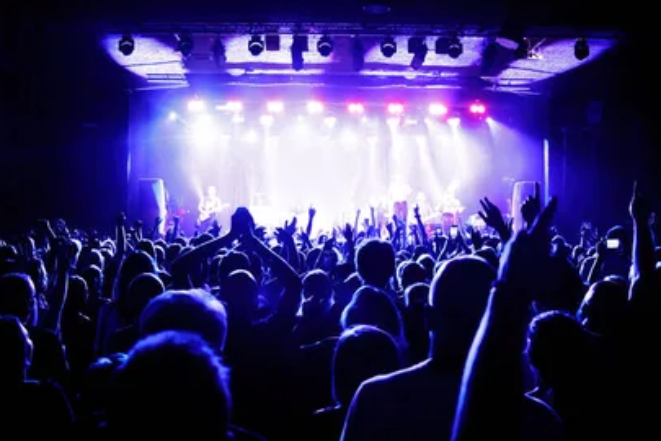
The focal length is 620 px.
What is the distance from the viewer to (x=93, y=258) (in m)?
6.11

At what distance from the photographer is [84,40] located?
446 inches

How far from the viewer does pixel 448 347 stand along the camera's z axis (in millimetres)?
1746

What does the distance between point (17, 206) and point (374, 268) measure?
42.8ft

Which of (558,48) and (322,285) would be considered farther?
(558,48)

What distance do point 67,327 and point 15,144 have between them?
1177cm

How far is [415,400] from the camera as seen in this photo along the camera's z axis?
174 cm

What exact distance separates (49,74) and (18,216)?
342 centimetres

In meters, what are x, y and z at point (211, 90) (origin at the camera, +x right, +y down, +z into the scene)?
(-3.14, -3.42, 16.21)

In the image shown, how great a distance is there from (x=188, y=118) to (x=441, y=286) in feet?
57.6

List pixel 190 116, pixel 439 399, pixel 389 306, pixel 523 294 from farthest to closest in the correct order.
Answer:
pixel 190 116 > pixel 389 306 > pixel 439 399 > pixel 523 294

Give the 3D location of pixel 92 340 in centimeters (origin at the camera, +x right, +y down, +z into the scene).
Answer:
(-165, 83, 415)

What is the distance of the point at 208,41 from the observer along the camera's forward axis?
12.3m

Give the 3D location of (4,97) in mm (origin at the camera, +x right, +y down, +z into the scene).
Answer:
(-7389, -2797, 13595)

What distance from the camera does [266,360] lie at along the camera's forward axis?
2.98 meters

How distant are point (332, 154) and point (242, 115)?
463 centimetres

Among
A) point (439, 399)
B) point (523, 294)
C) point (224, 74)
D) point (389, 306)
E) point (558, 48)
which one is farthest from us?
point (224, 74)

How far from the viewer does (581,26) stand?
411 inches

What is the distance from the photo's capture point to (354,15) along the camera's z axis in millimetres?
9988

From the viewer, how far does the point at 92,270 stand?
4.94 metres

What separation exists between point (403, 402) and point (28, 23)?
10332 mm

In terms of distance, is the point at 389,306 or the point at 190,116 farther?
the point at 190,116

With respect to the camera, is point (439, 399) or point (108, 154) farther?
point (108, 154)
